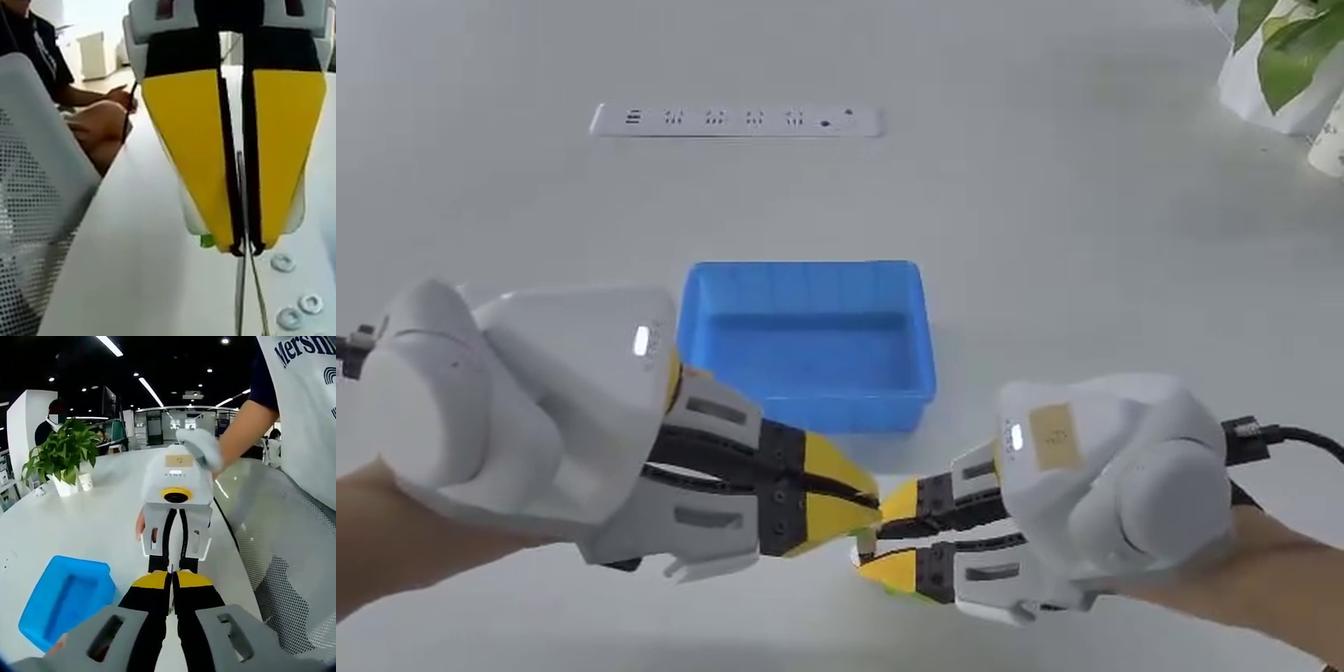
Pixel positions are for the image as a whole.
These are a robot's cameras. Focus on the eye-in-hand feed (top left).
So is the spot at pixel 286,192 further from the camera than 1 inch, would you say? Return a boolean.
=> true
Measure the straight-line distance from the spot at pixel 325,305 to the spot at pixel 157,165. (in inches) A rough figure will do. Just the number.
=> 8
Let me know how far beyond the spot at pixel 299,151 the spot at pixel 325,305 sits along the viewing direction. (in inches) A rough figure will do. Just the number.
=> 3
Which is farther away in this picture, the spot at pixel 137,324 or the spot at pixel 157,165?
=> spot at pixel 157,165
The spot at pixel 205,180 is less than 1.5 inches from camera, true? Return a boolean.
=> false
